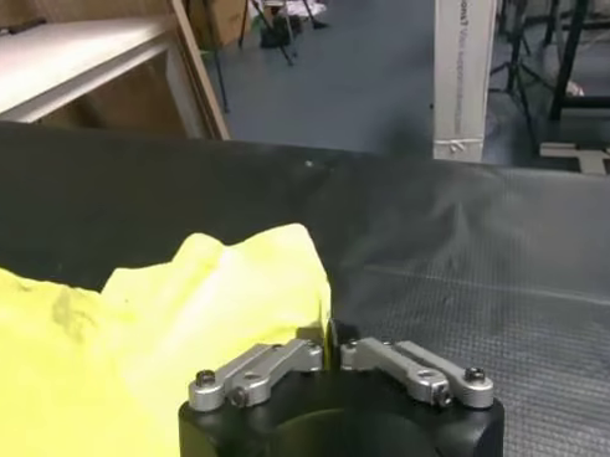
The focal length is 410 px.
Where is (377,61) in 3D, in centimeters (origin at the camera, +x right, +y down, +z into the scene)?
(50.1, -115.8, 285.2)

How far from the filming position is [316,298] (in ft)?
0.793

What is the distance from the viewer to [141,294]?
0.267 metres

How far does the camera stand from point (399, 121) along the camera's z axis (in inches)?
84.75

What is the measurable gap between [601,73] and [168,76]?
2.208m

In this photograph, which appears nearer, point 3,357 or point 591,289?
point 591,289

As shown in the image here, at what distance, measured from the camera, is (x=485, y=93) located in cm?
88.7

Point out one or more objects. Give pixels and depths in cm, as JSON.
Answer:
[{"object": "yellow cloth", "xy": [93, 348], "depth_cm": 24.0}]

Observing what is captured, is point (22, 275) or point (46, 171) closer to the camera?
point (22, 275)

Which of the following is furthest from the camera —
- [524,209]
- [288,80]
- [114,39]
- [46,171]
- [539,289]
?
[288,80]

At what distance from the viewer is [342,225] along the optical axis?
29.5 cm

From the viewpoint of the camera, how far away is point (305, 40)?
3448 millimetres

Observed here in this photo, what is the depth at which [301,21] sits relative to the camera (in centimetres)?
378.3

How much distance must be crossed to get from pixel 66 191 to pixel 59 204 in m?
0.021

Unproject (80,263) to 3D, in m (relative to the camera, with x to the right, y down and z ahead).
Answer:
(-0.171, 0.027, 0.310)

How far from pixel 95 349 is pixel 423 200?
0.237 m

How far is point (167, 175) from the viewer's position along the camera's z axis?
1.278 feet

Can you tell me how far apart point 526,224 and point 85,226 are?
0.342 m
